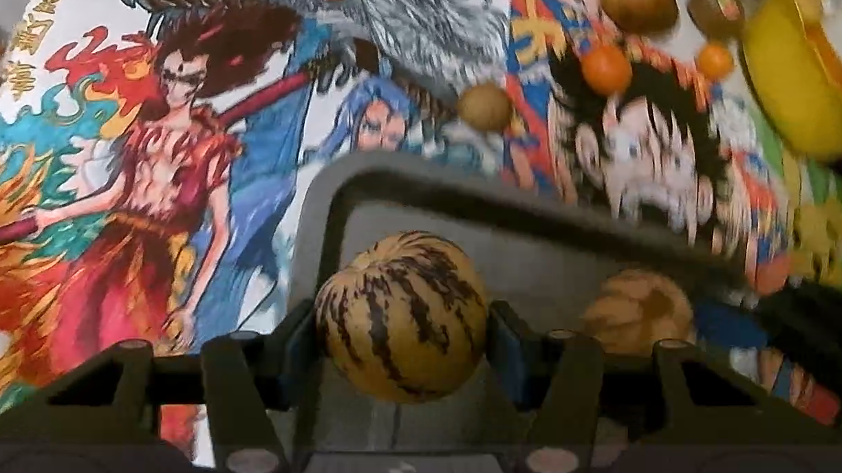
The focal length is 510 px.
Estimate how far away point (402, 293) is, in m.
0.130
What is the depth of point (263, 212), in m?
0.208
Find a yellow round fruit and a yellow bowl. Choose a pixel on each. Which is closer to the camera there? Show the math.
Yellow round fruit: pixel (399, 320), depth ≈ 12.7 cm
Yellow bowl: pixel (808, 108), depth ≈ 34.8 cm
Compare the depths: 12.7 < 34.8
Answer: yellow round fruit
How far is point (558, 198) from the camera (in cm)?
25.4
